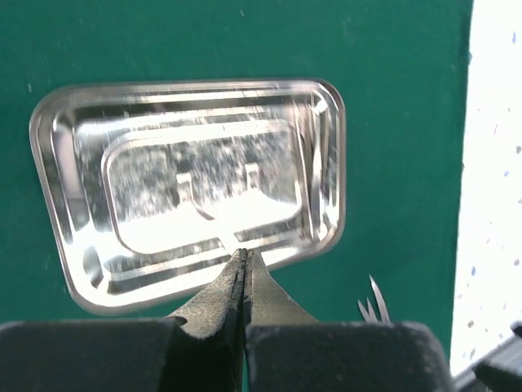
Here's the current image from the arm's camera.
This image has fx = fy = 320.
Can you tell me whether the small rectangular shiny steel tray or the slim silver scissor-like instrument is closer to the camera?
The small rectangular shiny steel tray

Length of the straight line joining the slim silver scissor-like instrument at pixel (369,314) and the small rectangular shiny steel tray at pixel (165,177)? Give it in centimetres.
Roughly 29.6 centimetres

Can the hand, opened 7 centimetres, get around the small rectangular shiny steel tray?
No

Length of the small rectangular shiny steel tray (longest side)? Give it in centimetres.
Roughly 25.3 centimetres

